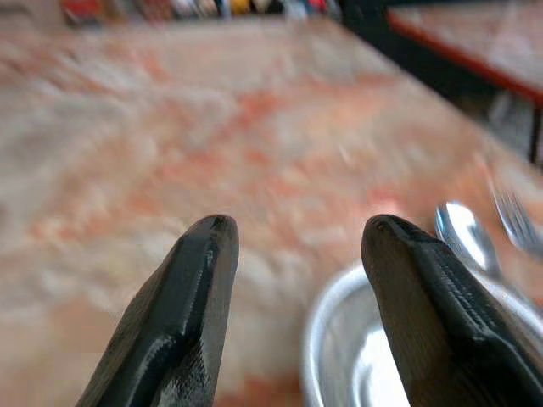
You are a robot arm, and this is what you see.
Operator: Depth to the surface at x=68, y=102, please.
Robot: The estimated depth of the surface at x=68, y=102 from the camera is 18.1 in.
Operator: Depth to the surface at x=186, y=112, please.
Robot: The estimated depth of the surface at x=186, y=112 from the camera is 17.0 in.
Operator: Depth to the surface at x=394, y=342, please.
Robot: The estimated depth of the surface at x=394, y=342 from the camera is 3.2 in.
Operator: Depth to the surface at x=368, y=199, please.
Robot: The estimated depth of the surface at x=368, y=199 from the camera is 11.8 in.
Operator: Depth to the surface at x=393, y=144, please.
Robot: The estimated depth of the surface at x=393, y=144 from the camera is 14.7 in.
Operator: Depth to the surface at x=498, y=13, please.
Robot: The estimated depth of the surface at x=498, y=13 from the camera is 35.8 in.
